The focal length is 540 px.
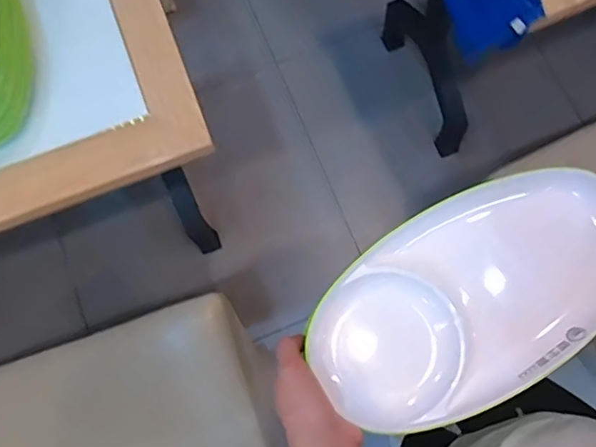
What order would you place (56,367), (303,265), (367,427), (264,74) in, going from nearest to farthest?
(367,427)
(56,367)
(303,265)
(264,74)

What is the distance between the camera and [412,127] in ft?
5.73

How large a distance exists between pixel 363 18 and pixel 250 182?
0.72 meters

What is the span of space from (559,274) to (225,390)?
0.77m

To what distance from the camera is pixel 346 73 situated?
182.2 cm

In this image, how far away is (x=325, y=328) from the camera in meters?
0.51

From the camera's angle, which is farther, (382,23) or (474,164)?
(382,23)

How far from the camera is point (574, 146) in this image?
1860 millimetres

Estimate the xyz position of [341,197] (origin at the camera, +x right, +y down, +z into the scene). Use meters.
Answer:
(0.137, -0.079, 1.695)

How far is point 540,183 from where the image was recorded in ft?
1.81

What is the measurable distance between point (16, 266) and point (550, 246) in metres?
1.51

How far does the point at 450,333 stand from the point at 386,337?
2.54 inches

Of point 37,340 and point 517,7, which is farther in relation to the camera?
point 37,340

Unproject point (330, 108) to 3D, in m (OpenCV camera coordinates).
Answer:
(0.108, -0.365, 1.776)

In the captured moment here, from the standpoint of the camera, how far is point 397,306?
518 mm

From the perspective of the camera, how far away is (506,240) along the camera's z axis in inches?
21.66

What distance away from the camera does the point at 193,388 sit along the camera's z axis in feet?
3.67

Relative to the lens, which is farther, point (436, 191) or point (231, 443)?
point (436, 191)

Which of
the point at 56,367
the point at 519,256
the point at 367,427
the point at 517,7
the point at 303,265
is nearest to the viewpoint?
the point at 367,427

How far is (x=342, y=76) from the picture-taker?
1.82 meters

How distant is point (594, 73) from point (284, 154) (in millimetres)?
1132

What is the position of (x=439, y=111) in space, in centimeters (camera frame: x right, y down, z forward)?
(45.0, -35.5, 172.5)

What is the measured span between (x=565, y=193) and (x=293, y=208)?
1148 mm
